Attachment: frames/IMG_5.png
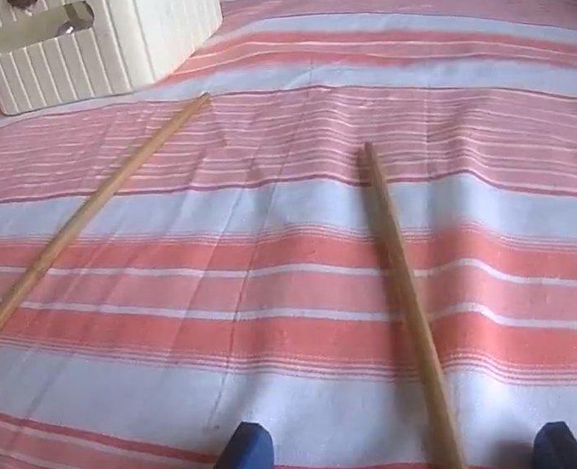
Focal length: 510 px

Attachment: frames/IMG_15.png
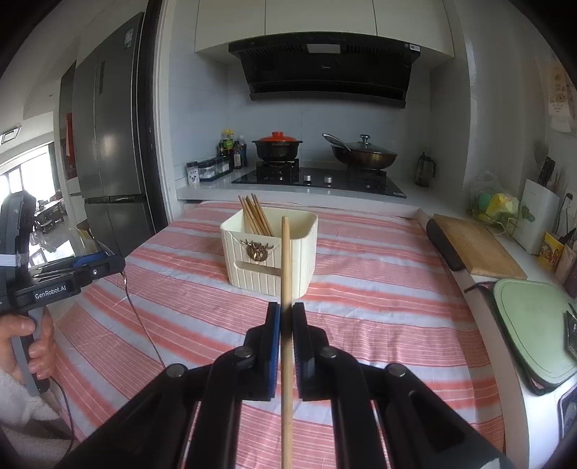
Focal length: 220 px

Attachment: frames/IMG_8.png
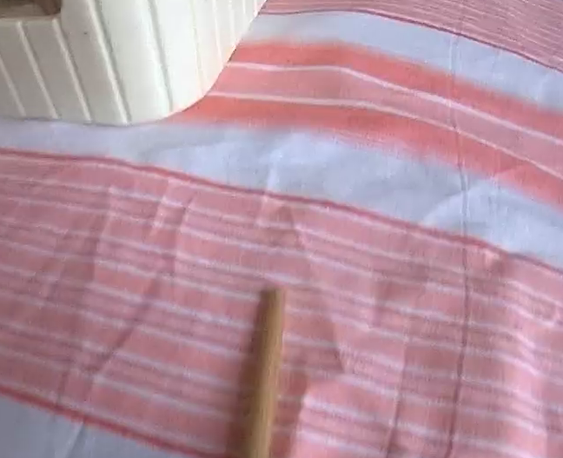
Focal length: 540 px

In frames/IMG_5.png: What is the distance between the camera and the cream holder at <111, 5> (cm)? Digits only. 26.3
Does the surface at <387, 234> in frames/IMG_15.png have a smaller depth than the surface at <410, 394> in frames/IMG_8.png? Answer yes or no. no
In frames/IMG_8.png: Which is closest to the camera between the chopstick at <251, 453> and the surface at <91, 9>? chopstick at <251, 453>
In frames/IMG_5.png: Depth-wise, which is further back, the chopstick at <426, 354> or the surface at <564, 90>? surface at <564, 90>
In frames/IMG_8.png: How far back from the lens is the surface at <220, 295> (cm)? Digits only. 14.4
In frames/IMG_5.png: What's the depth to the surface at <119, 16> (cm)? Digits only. 26.9
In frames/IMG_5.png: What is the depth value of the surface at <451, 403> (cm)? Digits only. 11.6
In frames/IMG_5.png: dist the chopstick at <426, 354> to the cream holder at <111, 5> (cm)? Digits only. 25.6
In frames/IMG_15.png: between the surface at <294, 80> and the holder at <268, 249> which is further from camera surface at <294, 80>
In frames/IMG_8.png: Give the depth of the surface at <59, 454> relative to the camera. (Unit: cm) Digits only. 11.7
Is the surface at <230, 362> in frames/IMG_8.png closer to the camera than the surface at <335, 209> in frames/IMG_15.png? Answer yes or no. yes
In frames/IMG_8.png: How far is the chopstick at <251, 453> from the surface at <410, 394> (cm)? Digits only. 4.3
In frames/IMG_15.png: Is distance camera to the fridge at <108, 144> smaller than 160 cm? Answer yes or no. yes
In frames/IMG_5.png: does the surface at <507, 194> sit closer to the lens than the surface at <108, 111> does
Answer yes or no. yes
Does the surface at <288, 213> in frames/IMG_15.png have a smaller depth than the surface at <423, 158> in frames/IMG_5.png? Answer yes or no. no
